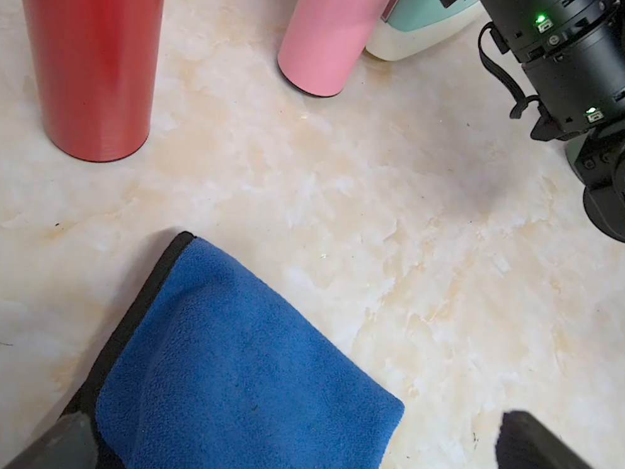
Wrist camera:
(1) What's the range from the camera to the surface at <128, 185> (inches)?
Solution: Somewhere near 10.4 inches.
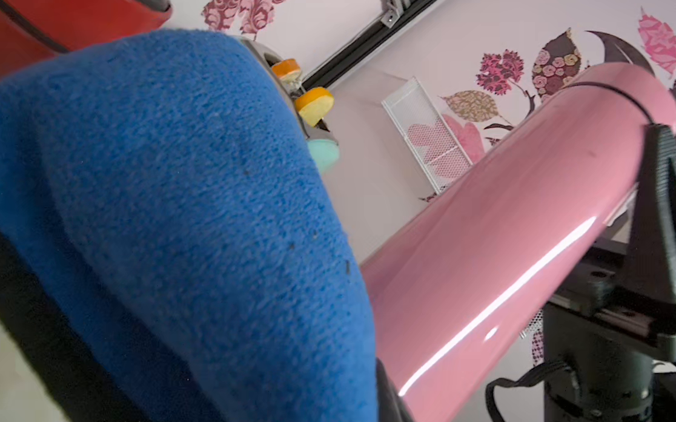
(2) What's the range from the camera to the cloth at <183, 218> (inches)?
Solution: Somewhere near 2.6 inches.
